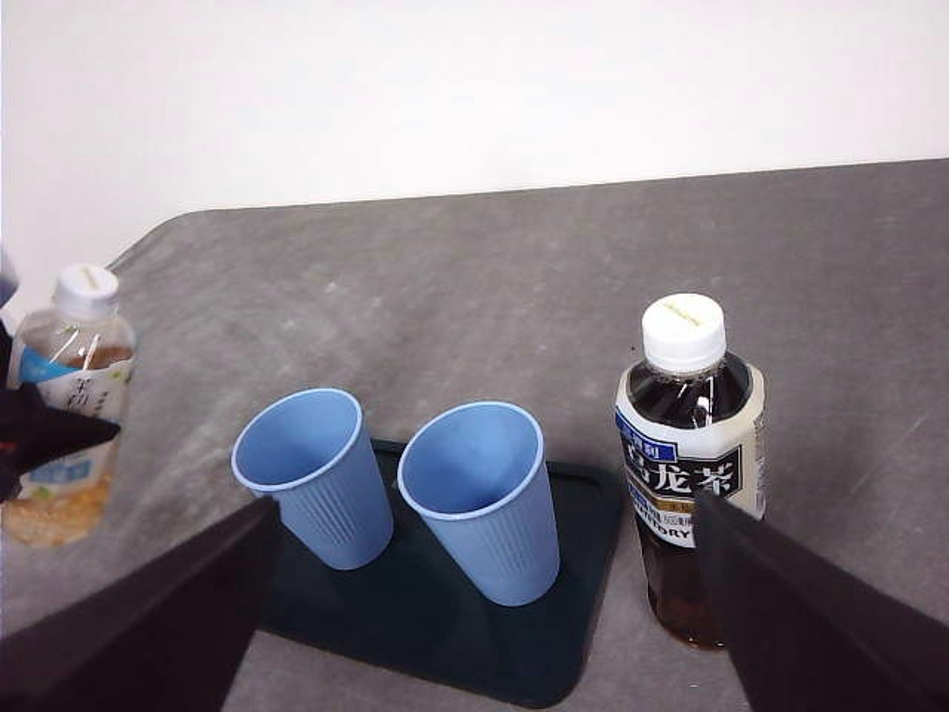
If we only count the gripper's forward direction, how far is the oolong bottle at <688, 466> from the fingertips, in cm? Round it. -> Roughly 13 centimeters ahead of the tips.
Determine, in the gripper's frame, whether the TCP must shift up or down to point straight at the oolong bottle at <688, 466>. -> Move down.
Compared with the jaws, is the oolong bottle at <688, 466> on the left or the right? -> Right for the oolong bottle at <688, 466>.
